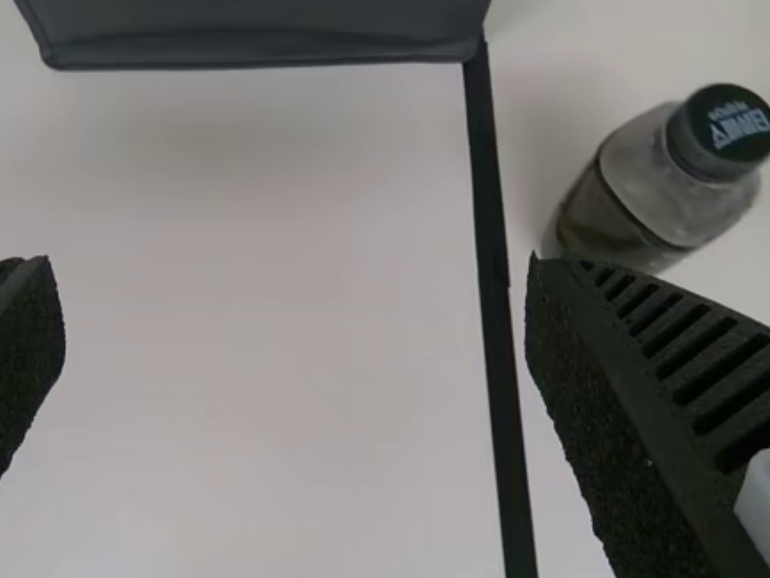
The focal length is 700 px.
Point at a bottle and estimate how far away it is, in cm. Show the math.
Position in the image: (671, 178)
Opposite edges: (630, 123), (705, 244)
Apparent size = √((705 − 630)² + (244 − 123)²) = 142 px
Physical size ≈ 6.4 cm
Distance = focal length × physical size ÷ apparent size = 700 × 6.4 ÷ 142 = 31.5 cm
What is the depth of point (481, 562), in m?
0.368
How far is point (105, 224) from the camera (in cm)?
43.2
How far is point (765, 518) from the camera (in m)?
0.061
